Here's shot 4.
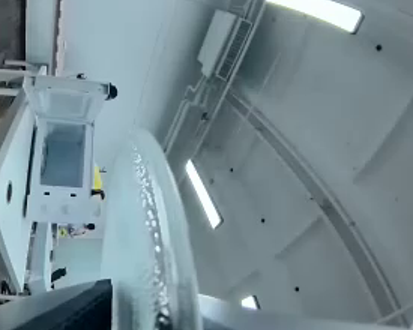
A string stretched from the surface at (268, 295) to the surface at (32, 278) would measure 3.10 meters.
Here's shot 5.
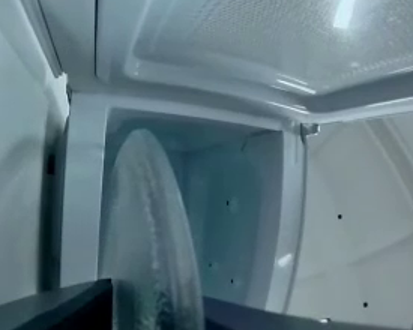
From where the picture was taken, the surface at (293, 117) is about 0.22 meters away.
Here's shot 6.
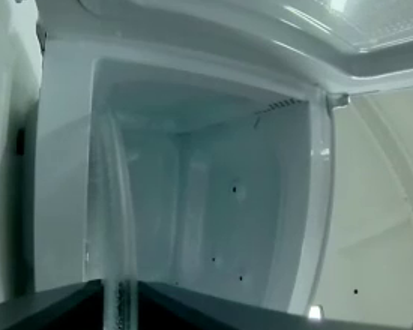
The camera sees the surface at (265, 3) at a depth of 0.09 meters.
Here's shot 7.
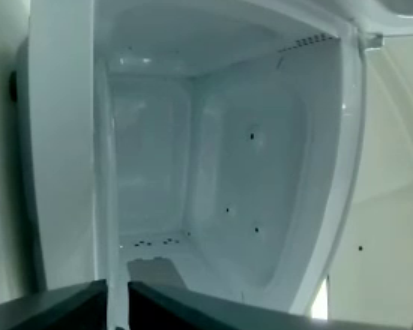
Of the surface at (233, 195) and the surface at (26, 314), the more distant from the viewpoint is the surface at (233, 195).
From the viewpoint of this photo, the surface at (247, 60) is 0.25 meters away.
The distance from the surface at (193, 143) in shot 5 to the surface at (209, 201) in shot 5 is 0.10 meters.
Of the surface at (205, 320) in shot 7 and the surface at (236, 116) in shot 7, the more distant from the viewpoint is the surface at (236, 116) in shot 7.
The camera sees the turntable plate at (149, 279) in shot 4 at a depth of 0.08 meters.
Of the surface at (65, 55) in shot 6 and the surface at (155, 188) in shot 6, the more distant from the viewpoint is the surface at (155, 188) in shot 6.
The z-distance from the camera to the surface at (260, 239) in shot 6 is 0.24 meters.
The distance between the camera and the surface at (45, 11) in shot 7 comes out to 0.06 meters.
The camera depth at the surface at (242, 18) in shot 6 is 0.10 meters.
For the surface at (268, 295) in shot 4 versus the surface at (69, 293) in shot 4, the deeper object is the surface at (268, 295) in shot 4.
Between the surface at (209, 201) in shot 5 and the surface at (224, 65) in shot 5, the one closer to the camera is the surface at (224, 65) in shot 5.
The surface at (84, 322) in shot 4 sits 0.07 meters from the camera.
